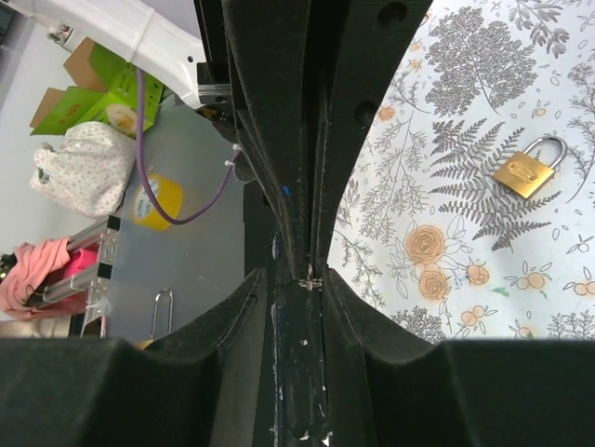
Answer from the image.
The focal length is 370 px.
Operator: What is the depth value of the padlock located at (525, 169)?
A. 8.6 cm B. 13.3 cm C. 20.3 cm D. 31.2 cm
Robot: D. 31.2 cm
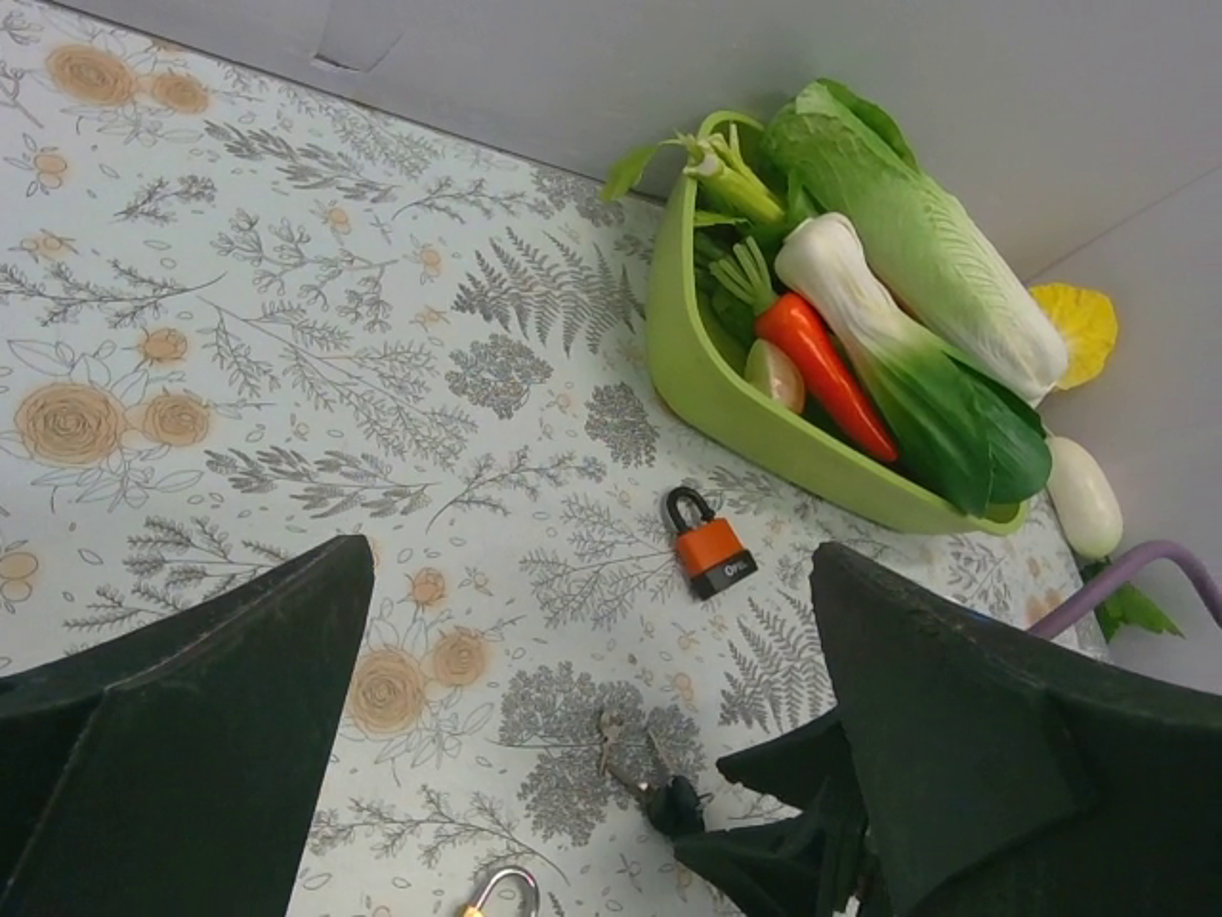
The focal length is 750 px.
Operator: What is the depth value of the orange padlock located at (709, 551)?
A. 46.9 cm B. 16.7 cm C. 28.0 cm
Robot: A. 46.9 cm
